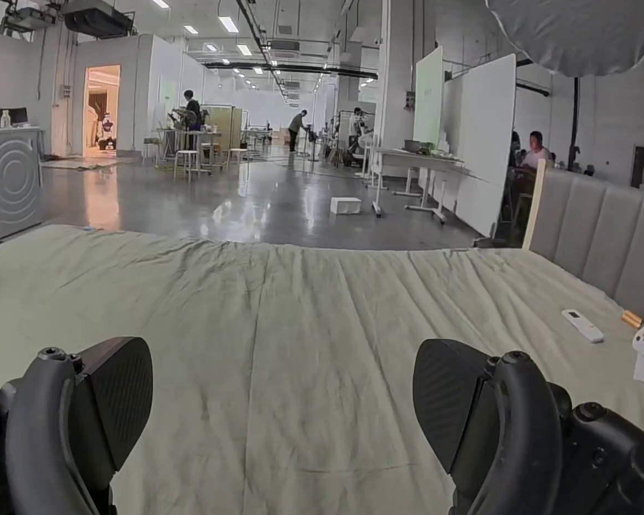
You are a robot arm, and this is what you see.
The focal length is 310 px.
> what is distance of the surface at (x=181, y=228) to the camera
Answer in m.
2.626 m.
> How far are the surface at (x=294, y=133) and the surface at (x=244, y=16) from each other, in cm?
333.9 cm.
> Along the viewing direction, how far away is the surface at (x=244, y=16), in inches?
230.8 in.
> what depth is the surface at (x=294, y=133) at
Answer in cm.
666.4 cm.
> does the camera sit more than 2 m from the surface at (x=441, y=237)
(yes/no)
Yes.
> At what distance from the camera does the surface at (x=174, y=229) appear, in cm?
257.9 cm.
